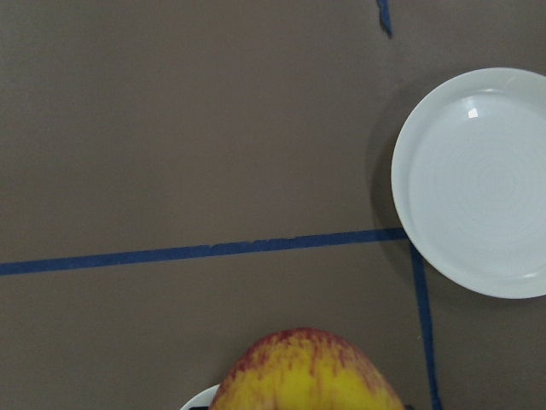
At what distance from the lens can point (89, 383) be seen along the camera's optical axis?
1.035ft

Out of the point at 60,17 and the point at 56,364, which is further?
the point at 60,17

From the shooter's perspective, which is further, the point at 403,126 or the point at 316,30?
the point at 316,30

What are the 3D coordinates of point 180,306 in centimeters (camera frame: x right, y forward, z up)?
(-7.5, 32.0, -8.0)

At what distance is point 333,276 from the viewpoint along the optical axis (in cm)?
32.2

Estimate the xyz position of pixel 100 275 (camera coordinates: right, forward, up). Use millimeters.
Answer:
(-141, 323, -56)

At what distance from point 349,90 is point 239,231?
152mm

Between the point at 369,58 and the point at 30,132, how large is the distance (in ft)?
0.96

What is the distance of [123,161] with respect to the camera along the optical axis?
1.084 feet

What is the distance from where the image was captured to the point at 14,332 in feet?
1.05

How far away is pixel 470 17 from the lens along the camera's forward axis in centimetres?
34.3

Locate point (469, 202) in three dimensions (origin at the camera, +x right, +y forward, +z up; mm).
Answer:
(161, 324, 4)

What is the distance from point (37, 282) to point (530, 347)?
40.3 centimetres

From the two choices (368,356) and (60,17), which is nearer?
(368,356)

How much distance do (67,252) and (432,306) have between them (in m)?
0.30

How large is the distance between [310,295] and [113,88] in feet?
0.79

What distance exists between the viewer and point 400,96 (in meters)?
0.34

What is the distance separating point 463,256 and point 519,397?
0.12 m

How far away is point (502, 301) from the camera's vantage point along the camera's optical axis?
0.32 meters

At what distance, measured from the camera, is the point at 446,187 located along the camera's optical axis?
32.5cm

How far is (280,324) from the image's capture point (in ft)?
1.05
